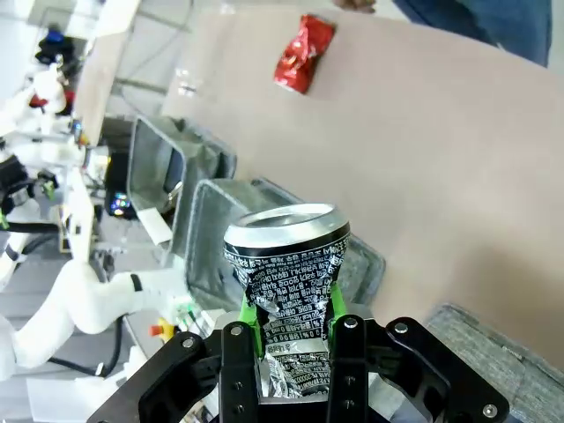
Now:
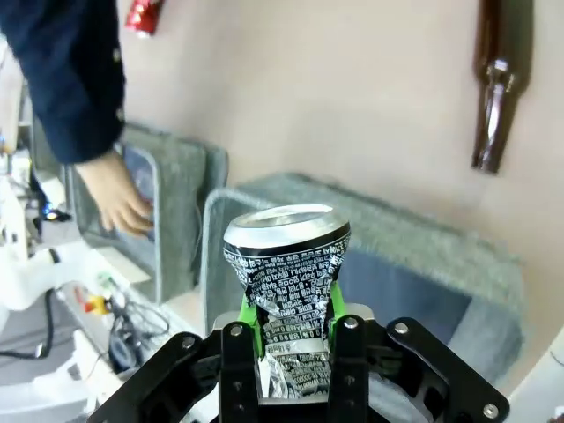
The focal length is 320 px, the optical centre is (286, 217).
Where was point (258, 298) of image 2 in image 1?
moved
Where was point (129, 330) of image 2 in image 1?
hidden
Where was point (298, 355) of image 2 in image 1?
moved
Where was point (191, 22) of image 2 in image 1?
[304, 139]
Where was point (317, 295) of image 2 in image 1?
moved
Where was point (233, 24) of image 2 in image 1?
[361, 160]
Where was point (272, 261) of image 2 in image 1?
moved
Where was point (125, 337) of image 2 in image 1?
hidden
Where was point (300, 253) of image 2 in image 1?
moved
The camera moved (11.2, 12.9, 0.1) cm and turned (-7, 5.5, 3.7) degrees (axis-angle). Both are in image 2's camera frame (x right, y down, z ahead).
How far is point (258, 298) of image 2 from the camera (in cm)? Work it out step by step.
In image 1: it moved, so can't triangulate
Depth ≈ 12.3 cm
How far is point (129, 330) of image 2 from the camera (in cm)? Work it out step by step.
In image 1: hidden, so can't triangulate
Depth ≈ 82.8 cm
